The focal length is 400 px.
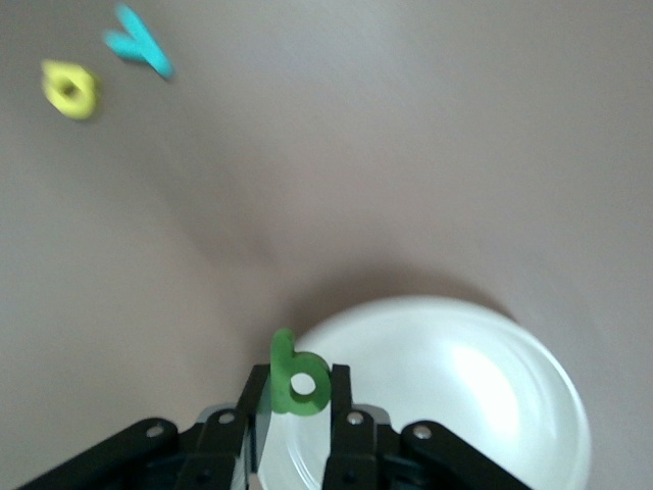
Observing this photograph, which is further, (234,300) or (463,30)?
(234,300)

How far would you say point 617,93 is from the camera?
0.699 feet

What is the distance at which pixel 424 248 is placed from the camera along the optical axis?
23.5 cm

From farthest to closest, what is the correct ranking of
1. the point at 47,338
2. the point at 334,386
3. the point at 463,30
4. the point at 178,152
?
the point at 47,338 → the point at 178,152 → the point at 463,30 → the point at 334,386

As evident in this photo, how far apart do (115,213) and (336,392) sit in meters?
0.183

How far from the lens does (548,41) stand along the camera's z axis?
20.9 centimetres

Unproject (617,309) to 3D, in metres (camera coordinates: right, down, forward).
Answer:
(0.176, 0.039, 0.238)

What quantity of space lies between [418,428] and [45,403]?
0.279 metres

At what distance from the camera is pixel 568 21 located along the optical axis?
207 millimetres

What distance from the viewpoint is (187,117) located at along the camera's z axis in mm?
226

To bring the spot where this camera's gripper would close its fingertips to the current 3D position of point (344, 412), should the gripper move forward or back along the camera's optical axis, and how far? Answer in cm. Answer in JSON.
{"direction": "back", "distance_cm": 4.3}

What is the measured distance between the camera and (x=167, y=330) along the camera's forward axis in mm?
255

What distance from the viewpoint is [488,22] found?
8.21 inches

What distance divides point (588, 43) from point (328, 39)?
139 mm

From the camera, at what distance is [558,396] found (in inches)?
9.09

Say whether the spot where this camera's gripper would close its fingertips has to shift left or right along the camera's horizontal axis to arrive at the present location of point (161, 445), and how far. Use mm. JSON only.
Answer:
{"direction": "left", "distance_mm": 34}

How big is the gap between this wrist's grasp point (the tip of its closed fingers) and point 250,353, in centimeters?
10.0

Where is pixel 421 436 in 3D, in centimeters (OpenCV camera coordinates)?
(2.5, 5.2, 10.7)

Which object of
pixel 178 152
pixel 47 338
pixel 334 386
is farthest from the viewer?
pixel 47 338

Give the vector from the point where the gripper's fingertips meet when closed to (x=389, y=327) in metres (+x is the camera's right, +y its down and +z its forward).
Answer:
(0.046, -0.012, 0.070)

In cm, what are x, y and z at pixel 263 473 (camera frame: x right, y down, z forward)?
(-4.2, 14.5, 25.1)

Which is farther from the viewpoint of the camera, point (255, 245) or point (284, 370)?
point (255, 245)

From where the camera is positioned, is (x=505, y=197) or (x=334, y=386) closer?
(x=334, y=386)

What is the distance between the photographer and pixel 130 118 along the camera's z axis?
0.746ft

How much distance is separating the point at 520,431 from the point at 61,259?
0.311 m

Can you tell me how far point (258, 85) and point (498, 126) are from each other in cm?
13.6

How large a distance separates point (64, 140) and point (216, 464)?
0.730 feet
